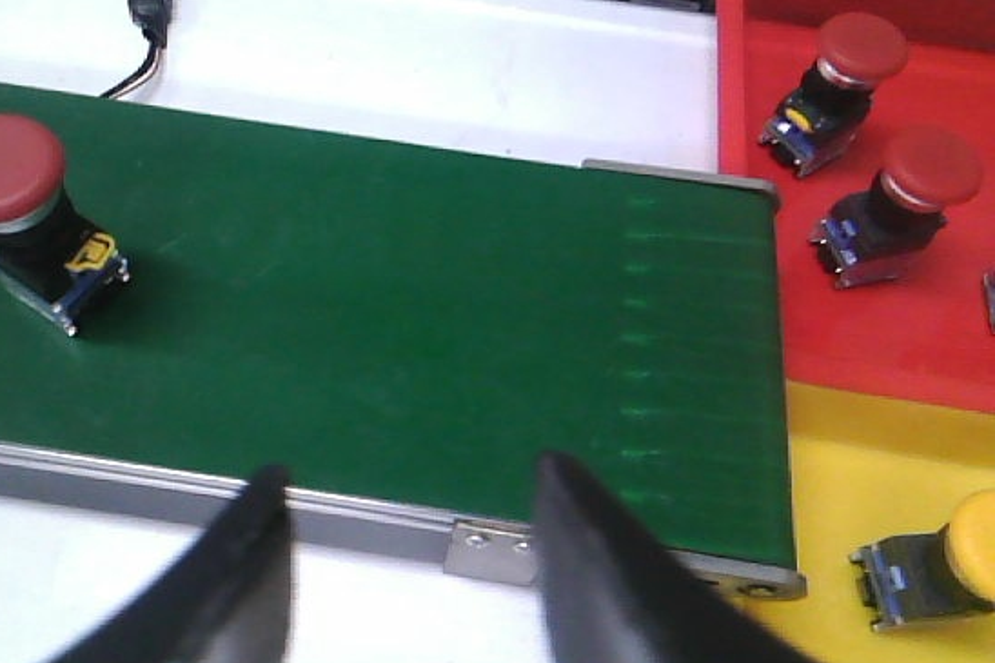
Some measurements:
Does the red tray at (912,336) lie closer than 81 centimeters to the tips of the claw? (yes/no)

yes

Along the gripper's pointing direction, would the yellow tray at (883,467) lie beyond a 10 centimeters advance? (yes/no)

yes

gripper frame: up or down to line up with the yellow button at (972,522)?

down

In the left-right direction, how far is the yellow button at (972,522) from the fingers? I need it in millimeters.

174 right

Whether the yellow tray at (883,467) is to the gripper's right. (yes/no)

yes

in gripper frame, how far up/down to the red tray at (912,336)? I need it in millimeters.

91 down

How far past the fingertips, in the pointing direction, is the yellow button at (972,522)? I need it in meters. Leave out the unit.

0.144

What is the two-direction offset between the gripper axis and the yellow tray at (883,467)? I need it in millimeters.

190 right / 129 down

